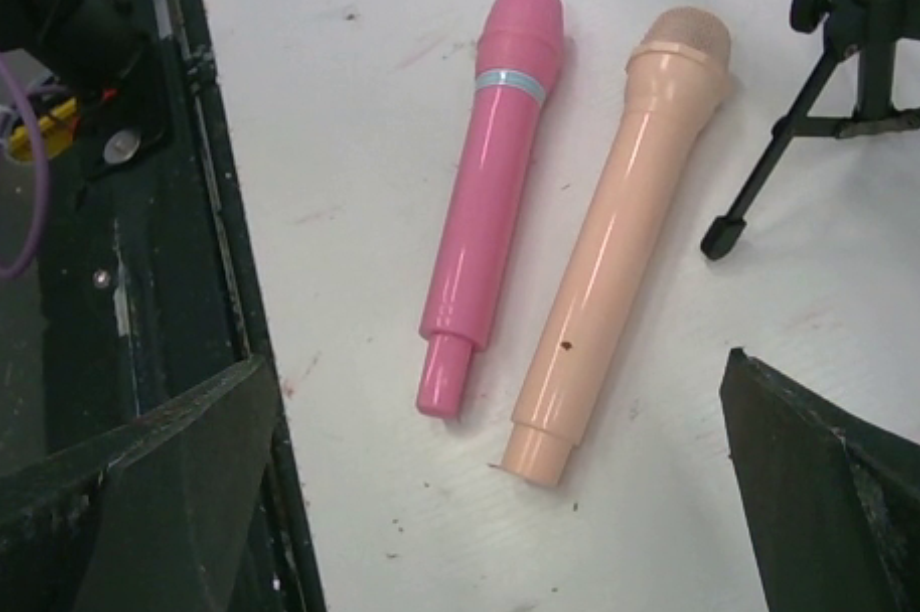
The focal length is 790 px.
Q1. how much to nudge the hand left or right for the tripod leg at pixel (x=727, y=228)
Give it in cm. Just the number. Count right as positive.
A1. +9.4

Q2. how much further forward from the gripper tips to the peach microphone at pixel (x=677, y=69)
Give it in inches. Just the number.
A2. 8.8

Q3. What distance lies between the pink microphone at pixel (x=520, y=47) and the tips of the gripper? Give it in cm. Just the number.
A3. 29.1

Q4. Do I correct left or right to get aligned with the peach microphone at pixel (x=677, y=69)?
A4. right

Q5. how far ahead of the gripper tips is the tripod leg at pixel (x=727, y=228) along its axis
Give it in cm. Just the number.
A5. 15.5

